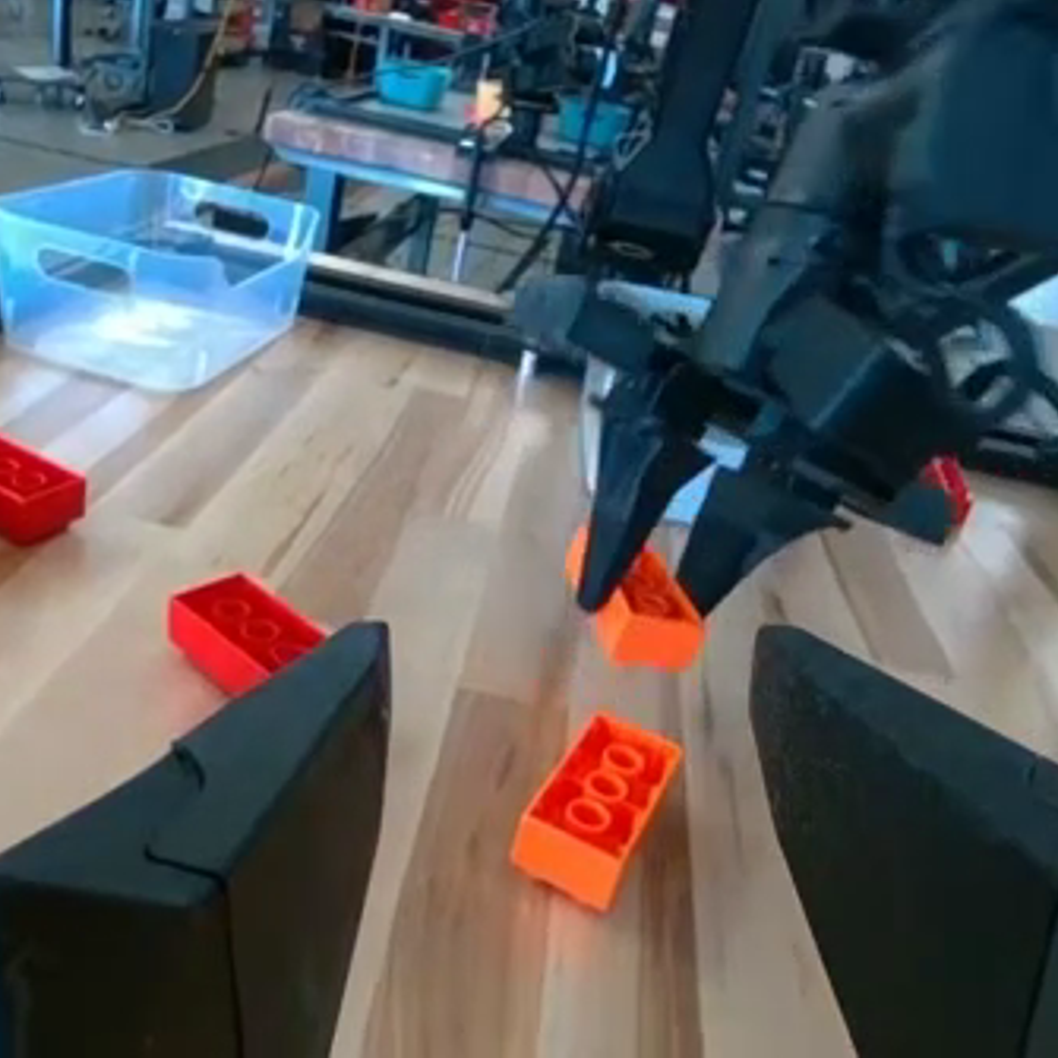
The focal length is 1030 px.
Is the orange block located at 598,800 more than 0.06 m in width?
No

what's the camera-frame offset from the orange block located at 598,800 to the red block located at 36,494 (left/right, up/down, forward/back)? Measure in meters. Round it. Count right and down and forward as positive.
-0.22, -0.10, +0.10

